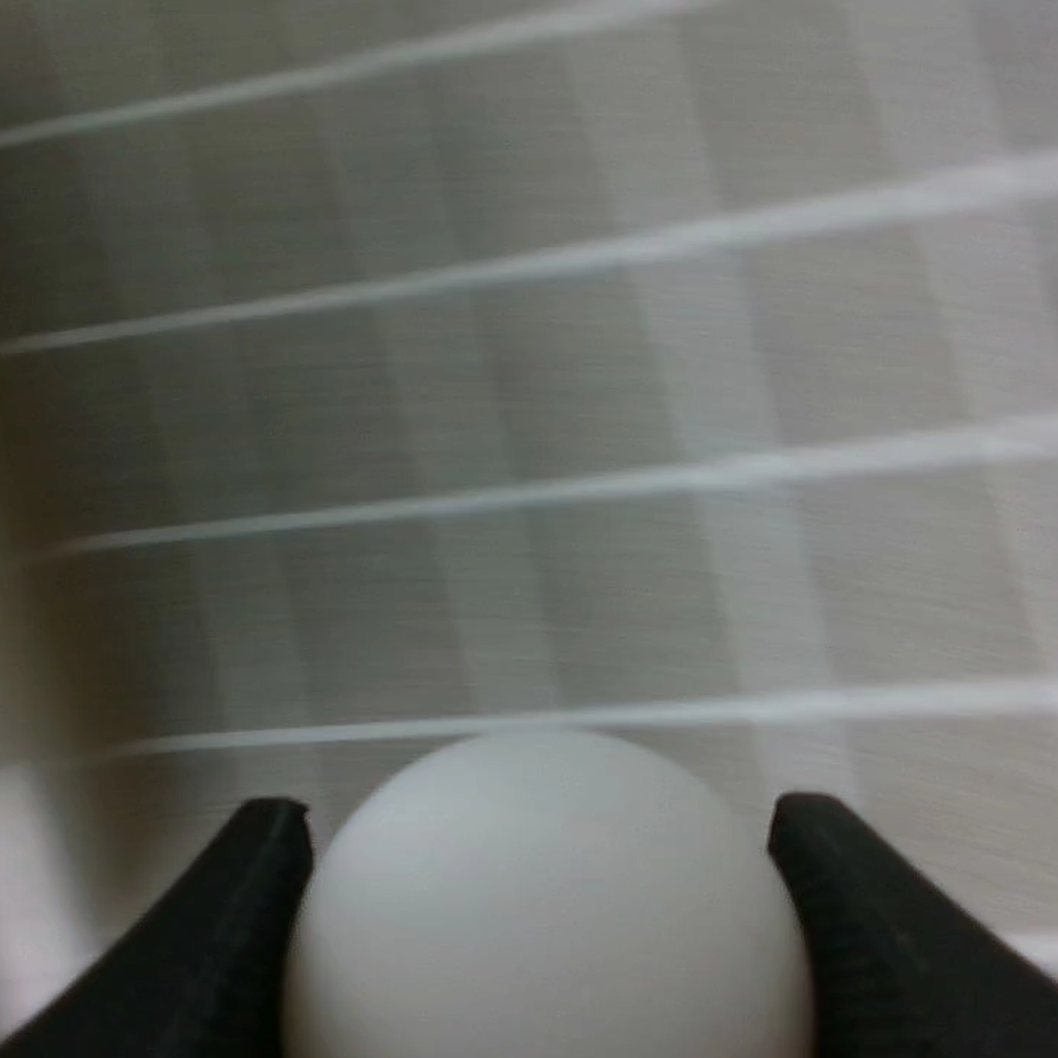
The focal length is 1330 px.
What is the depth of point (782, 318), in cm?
22.8
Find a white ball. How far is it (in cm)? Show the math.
Pixel: (545, 908)
Edge pixels: (306, 894), (786, 894)
Span in the image = 786 - 306 = 480 px
Physical span: about 3.8 cm
Depth = focal length * physical span / span in the image = 1330 * 3.8 / 480 = 10.5 cm
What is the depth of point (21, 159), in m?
0.261
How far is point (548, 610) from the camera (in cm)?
23.8
